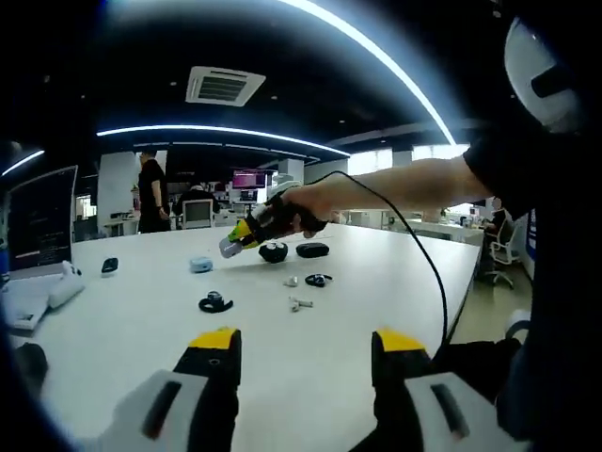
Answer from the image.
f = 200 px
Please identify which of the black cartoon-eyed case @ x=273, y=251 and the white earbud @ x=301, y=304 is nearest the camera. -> the white earbud
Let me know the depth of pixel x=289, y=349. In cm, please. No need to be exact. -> about 17 cm
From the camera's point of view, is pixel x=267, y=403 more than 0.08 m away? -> yes
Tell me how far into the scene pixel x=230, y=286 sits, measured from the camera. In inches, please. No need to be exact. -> about 12 in
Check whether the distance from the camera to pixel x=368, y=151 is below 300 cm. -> no
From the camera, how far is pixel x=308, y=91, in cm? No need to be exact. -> about 248 cm
